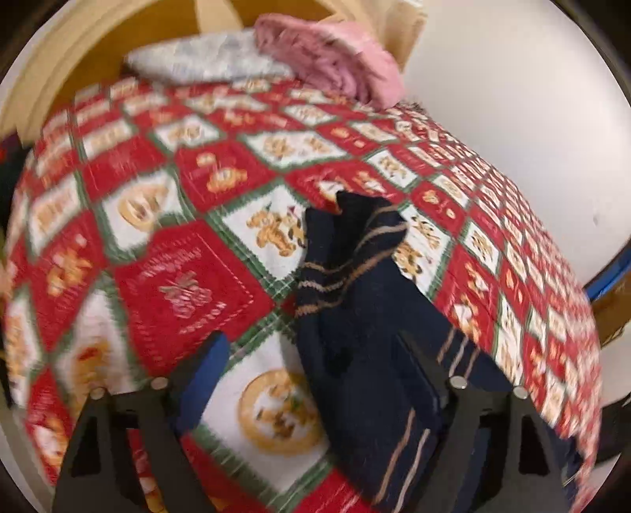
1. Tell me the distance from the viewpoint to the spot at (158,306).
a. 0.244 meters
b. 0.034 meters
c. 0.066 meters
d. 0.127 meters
d. 0.127 meters
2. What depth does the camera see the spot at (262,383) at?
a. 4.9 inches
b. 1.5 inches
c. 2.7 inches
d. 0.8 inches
a. 4.9 inches
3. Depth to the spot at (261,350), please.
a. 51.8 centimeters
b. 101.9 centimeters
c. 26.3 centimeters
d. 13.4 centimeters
d. 13.4 centimeters
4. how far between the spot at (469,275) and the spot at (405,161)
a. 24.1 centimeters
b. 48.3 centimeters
a. 24.1 centimeters
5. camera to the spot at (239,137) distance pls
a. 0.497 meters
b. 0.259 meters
b. 0.259 meters
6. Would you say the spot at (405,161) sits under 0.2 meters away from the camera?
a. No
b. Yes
a. No
